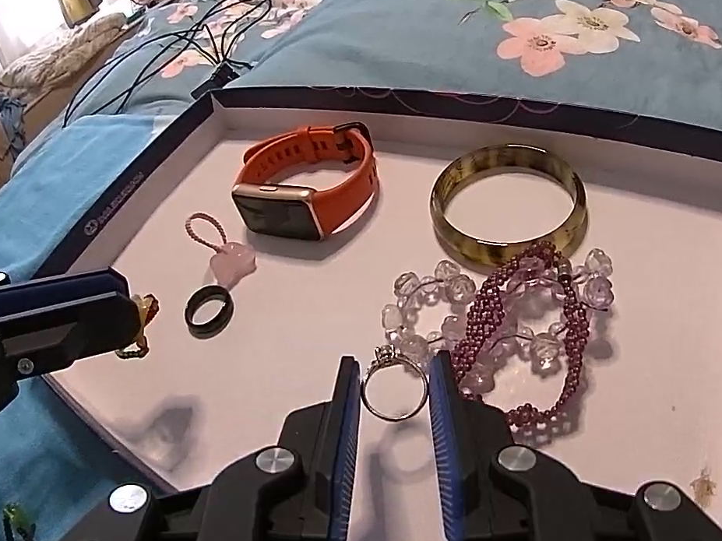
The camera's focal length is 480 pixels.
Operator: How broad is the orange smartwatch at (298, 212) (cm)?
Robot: roughly 6.3 centimetres
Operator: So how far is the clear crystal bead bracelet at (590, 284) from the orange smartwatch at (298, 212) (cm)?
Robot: About 11.4 centimetres, straight-line.
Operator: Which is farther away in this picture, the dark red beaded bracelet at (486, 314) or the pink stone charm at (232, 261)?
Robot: That's the pink stone charm.
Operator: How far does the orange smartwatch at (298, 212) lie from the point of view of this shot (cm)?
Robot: Depth: 18.9 centimetres.
